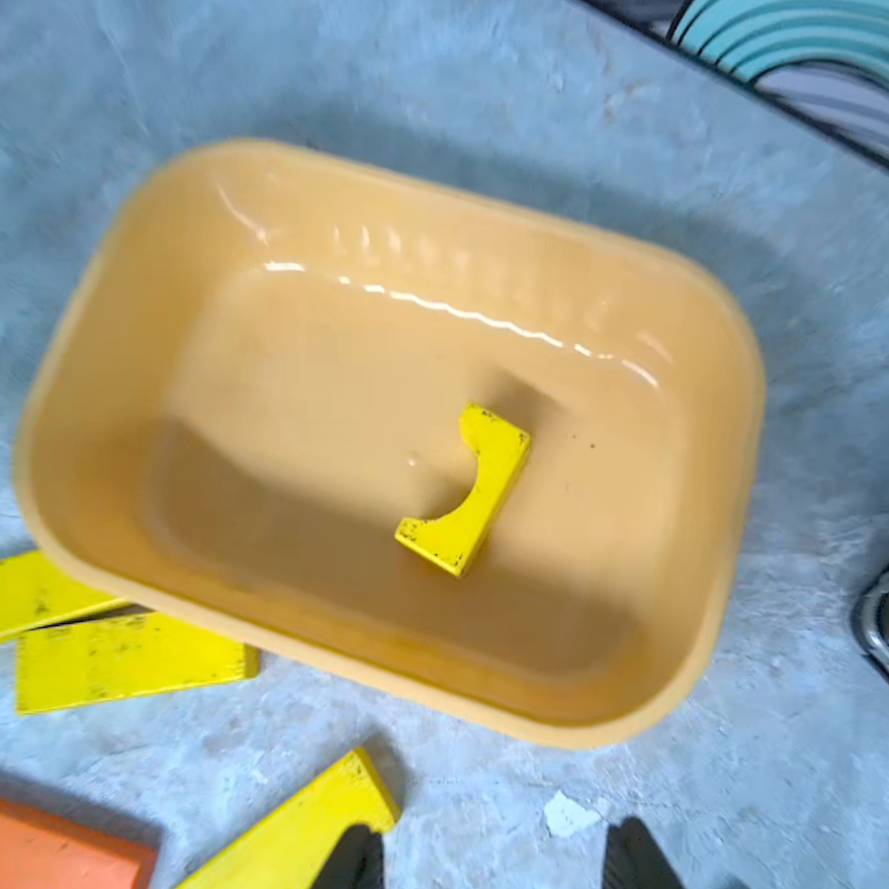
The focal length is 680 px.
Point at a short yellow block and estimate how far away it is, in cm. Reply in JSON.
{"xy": [5, 598], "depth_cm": 26.5}
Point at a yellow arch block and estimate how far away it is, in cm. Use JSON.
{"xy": [443, 539], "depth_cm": 25.1}
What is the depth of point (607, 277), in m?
0.263
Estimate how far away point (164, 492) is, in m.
0.284
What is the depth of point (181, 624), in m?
0.260
